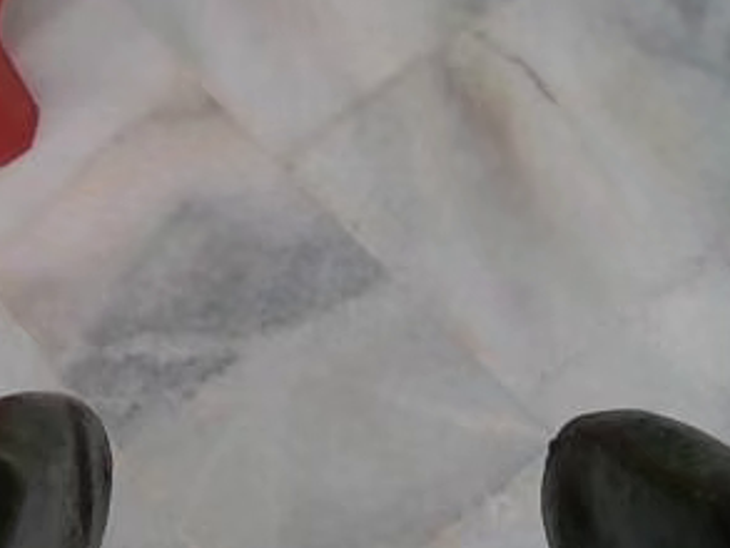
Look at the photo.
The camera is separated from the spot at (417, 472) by 72.4 cm.
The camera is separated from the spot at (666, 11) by 89.6 cm.
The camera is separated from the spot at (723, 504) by 7.4 cm.
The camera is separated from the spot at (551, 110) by 85.8 cm.
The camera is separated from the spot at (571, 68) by 87.5 cm.
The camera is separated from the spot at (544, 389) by 75.1 cm.
